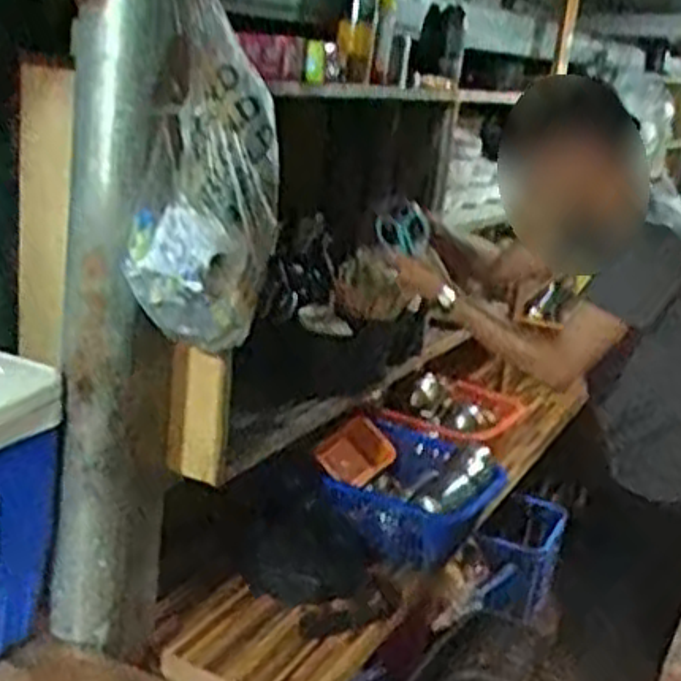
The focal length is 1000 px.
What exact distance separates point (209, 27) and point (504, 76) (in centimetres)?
124.3

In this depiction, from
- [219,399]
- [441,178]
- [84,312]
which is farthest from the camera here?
[441,178]

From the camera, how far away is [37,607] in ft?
4.728

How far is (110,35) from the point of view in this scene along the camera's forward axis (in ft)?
4.242

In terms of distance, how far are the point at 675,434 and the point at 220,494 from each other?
0.871 metres

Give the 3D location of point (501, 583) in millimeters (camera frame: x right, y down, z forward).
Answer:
(414, 626, 2580)

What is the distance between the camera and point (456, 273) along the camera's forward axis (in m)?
2.344

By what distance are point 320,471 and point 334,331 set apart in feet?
0.941

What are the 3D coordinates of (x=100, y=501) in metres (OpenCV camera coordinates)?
(-0.355, 0.238, 1.475)

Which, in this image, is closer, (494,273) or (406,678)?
(406,678)

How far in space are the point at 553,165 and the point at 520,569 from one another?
4.000ft

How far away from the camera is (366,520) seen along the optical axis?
202.8 cm

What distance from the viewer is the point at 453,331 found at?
7.735 feet

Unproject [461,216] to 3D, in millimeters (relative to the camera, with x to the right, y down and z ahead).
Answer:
(298, -305, 2473)

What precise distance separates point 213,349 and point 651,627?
1111 millimetres

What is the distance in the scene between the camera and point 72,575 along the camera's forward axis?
1.465 m

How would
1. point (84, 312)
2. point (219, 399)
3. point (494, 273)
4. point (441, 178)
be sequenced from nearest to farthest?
point (84, 312)
point (219, 399)
point (441, 178)
point (494, 273)

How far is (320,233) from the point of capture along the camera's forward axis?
86.49 inches

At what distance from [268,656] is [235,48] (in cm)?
99.0

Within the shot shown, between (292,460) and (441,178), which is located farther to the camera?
(441,178)

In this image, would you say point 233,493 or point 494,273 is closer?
point 233,493

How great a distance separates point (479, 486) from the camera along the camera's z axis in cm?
208.5

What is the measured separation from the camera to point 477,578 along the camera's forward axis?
2.618m
